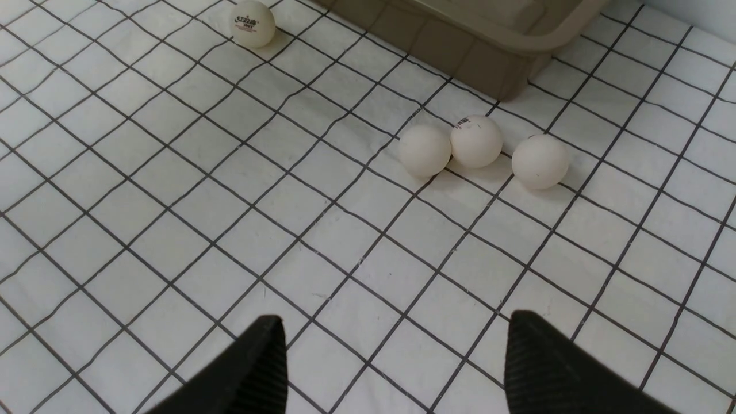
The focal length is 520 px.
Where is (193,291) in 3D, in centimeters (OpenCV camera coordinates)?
(-12.8, 5.2, 36.1)

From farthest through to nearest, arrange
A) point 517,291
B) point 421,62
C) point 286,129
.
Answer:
1. point 421,62
2. point 286,129
3. point 517,291

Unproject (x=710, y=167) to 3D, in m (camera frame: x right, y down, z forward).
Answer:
(0.256, -0.038, 0.406)

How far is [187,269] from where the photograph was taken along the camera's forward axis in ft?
1.21

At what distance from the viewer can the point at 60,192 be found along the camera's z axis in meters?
0.41

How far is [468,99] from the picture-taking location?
44.5 centimetres

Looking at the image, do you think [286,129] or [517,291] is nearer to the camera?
[517,291]

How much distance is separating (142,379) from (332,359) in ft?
0.39

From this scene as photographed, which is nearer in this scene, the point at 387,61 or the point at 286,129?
the point at 286,129

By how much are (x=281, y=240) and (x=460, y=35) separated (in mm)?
204

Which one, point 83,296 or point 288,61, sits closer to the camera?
point 83,296

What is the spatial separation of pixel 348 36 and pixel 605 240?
288 mm

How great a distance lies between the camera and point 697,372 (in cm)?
32.7

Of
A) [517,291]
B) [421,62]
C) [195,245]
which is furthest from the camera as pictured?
[421,62]

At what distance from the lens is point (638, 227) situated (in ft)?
1.25

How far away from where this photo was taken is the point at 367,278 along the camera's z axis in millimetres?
363

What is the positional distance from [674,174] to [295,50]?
1.097 ft

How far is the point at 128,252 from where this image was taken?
0.38 meters

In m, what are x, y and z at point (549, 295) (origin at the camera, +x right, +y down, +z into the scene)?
(0.116, 0.054, 0.354)

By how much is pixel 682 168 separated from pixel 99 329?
1.439ft

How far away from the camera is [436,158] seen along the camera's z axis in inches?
15.12

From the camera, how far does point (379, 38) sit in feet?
1.59

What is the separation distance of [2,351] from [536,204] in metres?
0.38
